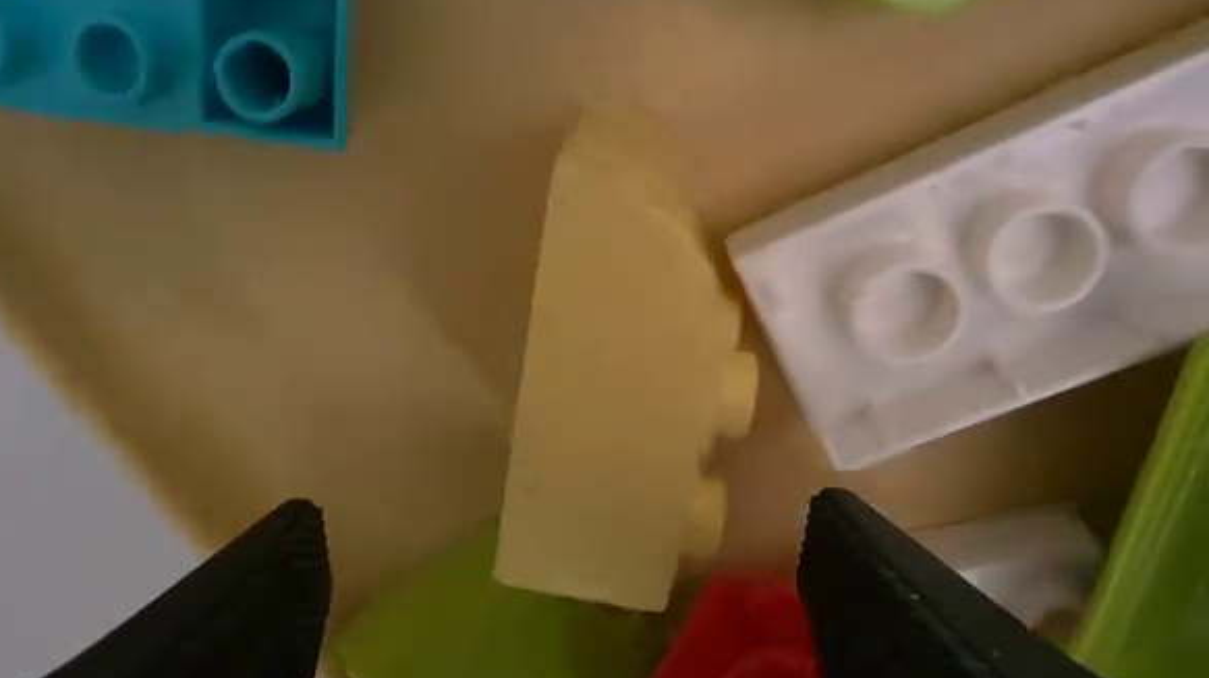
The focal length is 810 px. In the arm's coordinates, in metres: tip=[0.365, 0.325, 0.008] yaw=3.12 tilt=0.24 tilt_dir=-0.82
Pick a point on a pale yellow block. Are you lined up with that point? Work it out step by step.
Pale yellow block: pixel (608, 384)
Going straight down, the gripper lands at: (567, 539)
Offset right in the picture ≈ 0.006 m
Offset up in the picture ≈ 0.023 m
Picture right, in the arm's axes = (cos(yaw), sin(yaw)) = (cos(3.12), sin(3.12)) = (-1.000, 0.022)
Picture up, in the arm's axes = (-sin(yaw), cos(yaw)) = (-0.022, -1.000)
Move = offset right × picture right + offset up × picture up = 0.006 × (-1.000, 0.022) + 0.023 × (-0.022, -1.000) = (-0.007, -0.023) m
Goal = tip + move = (0.365, 0.325) + (-0.007, -0.023) = (0.358, 0.302) m
Length of the move = √((-0.007)² + (-0.023)²) = 0.024 m
Lined up (within 0.02 m)? 0.024 ≥ 0.02, so no
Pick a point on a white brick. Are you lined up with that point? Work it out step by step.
White brick: pixel (981, 239)
Going straight down, the gripper lands at: (567, 539)
Offset right in the picture ≈ 0.046 m
Offset up in the picture ≈ 0.034 m
Picture right, in the arm's axes = (cos(yaw), sin(yaw)) = (cos(3.12), sin(3.12)) = (-1.000, 0.022)
Picture up, in the arm's axes = (-sin(yaw), cos(yaw)) = (-0.022, -1.000)
Move = offset right × picture right + offset up × picture up = 0.046 × (-1.000, 0.022) + 0.034 × (-0.022, -1.000) = (-0.047, -0.033) m
Goal = tip + move = (0.365, 0.325) + (-0.047, -0.033) = (0.318, 0.292) m
Length of the move = √((-0.047)² + (-0.033)²) = 0.057 m
Lined up (within 0.02 m)? 0.057 ≥ 0.02, so no
